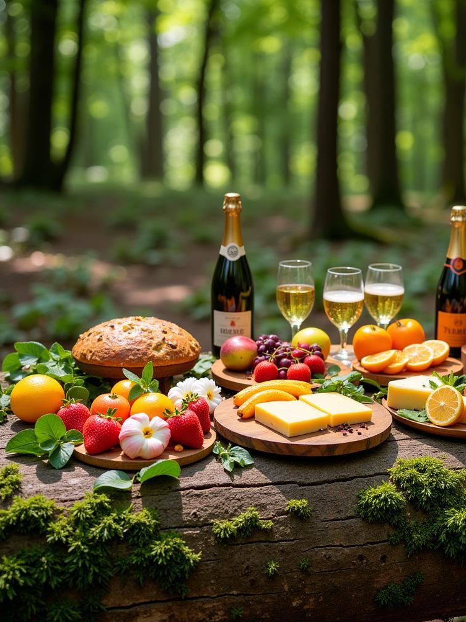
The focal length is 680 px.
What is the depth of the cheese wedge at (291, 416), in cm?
232.0
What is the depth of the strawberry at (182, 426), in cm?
228.1
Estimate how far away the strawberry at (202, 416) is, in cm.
237.3
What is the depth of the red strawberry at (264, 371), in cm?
276.8
